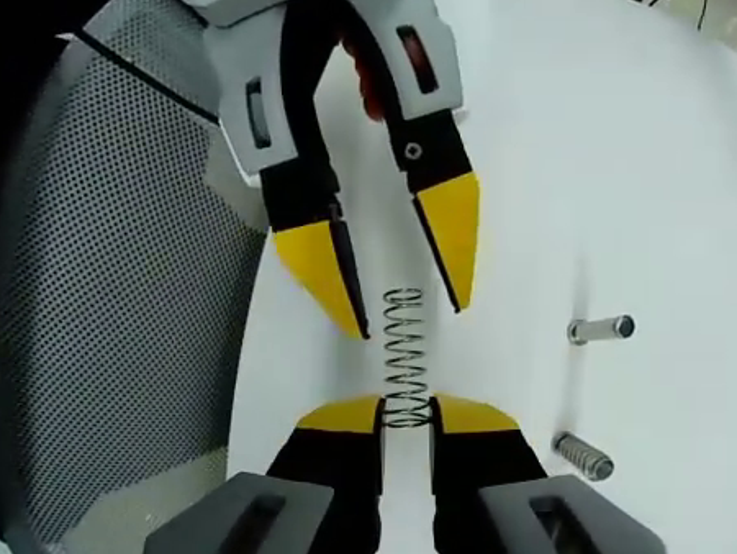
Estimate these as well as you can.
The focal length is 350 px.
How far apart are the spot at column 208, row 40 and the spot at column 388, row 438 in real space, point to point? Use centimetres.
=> 21.7 centimetres
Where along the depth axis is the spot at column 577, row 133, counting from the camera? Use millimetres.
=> 214 millimetres
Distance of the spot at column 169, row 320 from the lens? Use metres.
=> 0.208 metres
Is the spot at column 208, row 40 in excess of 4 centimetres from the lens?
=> yes
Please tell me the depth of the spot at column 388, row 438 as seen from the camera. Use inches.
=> 7.6 inches
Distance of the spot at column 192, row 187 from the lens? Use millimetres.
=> 209 millimetres
